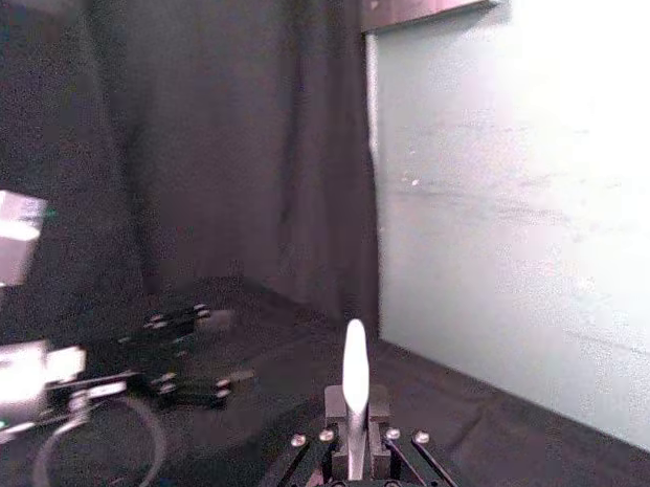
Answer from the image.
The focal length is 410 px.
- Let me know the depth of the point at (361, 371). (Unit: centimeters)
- Roughly 14.8 centimeters.
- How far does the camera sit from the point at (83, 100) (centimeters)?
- 66.4 centimeters.
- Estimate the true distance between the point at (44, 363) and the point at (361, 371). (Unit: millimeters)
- Around 275 millimeters, point to point.
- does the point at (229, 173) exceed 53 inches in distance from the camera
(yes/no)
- No.
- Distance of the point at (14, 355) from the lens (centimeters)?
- About 29.8 centimeters from the camera.
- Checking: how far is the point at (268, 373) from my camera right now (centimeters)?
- I'd estimate 52.7 centimeters.
